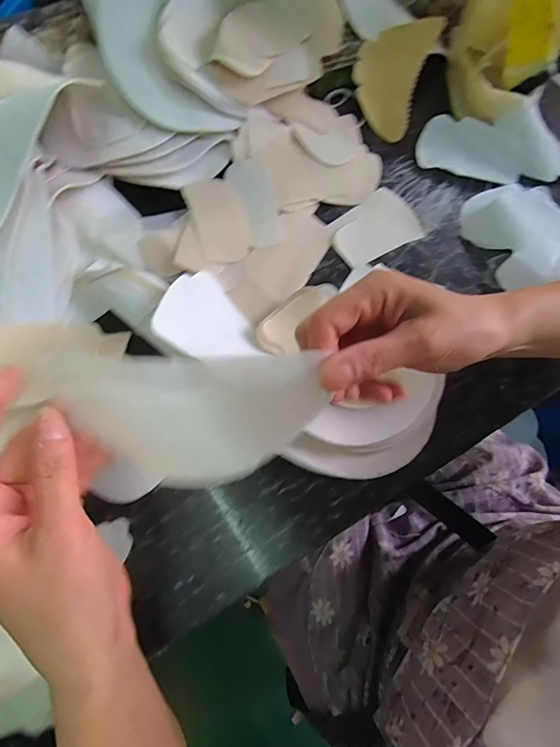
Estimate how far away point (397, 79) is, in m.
0.42
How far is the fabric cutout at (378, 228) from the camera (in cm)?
39.5
